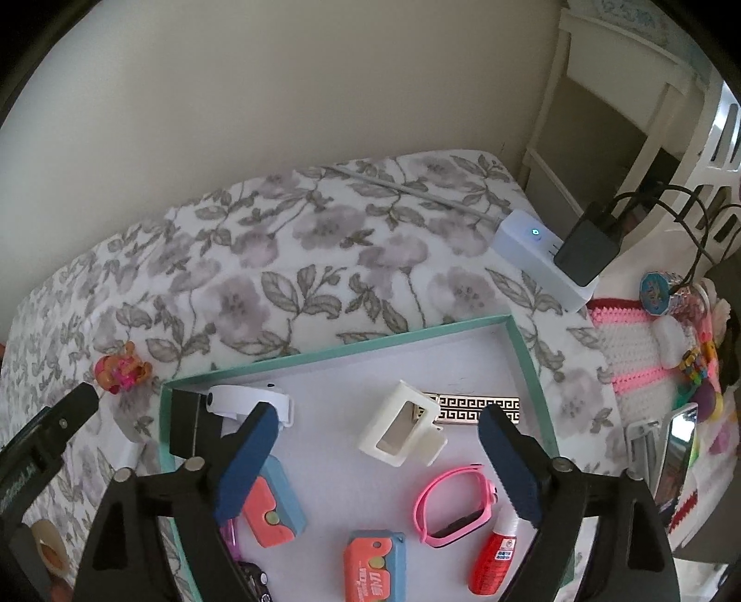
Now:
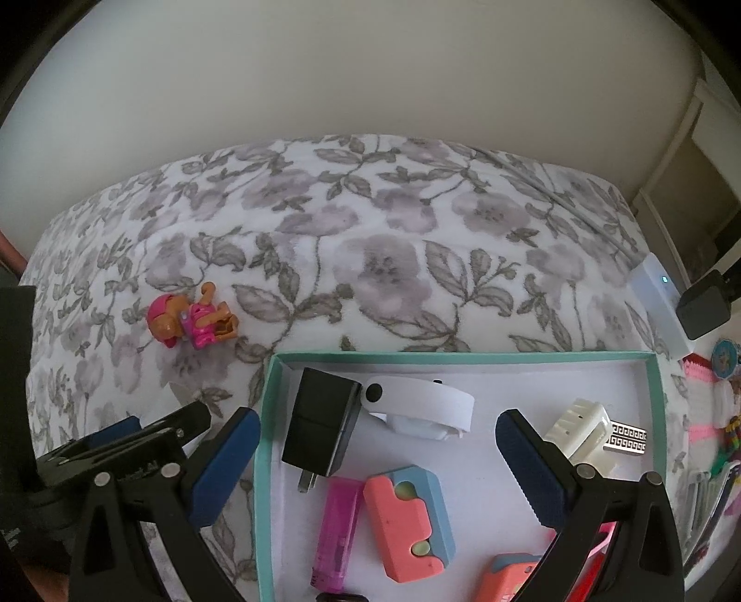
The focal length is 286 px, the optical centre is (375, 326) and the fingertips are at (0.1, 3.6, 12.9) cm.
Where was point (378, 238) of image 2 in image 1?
[227, 281]
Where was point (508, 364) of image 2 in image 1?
[328, 359]
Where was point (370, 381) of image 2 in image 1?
[209, 392]
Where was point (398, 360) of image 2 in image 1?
[236, 373]
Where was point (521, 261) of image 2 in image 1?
[349, 264]
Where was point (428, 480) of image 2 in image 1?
[264, 462]
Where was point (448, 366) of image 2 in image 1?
[273, 371]
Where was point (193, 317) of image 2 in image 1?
[120, 368]
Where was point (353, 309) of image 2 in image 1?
[216, 341]
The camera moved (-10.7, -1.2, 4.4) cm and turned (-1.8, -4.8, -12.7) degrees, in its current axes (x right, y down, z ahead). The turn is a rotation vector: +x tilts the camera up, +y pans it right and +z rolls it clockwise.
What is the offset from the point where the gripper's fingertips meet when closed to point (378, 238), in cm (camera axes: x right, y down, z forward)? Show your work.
Same point in image 1: (227, 281)
Lens distortion: too large to triangulate
Estimated depth ≈ 20.8 cm
Right of the camera ≈ 0.2 cm
Down from the camera ≈ -6.6 cm
From the fingertips = (right, down, depth) - fingertips = (0.2, -6.6, 20.8) - (0.1, 3.6, 12.9) = (0.1, -10.2, 7.9) cm
Is that point where the fingertips would close? no
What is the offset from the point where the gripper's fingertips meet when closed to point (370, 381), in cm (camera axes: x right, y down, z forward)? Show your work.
Same point in image 1: (209, 392)
Lens distortion: too large to triangulate
Estimated depth ≈ 14.0 cm
Right of the camera = (x - centre x) · depth / focal length = (370 - 375) · 14.0 / 286 = -0.2 cm
Down from the camera = (y - centre y) · depth / focal length = (381 - 326) · 14.0 / 286 = 2.7 cm
From the fingertips = (right, down, depth) - fingertips = (-0.2, 2.7, 14.0) - (0.1, 3.6, 12.9) = (-0.3, -0.9, 1.1) cm
Is that point where the fingertips would close? maybe
